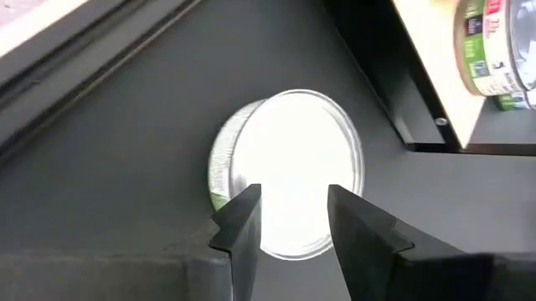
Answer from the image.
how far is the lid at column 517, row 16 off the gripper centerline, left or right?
Right by 15.6 centimetres
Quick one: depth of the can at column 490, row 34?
18.6 centimetres
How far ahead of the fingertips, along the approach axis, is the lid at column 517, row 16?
10.6 centimetres
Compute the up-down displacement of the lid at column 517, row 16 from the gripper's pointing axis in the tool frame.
Up by 8.0 centimetres
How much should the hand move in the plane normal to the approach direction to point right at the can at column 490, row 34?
Right by 14.2 centimetres, up by 6.9 centimetres
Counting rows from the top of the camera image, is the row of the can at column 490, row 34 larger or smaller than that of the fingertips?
Smaller
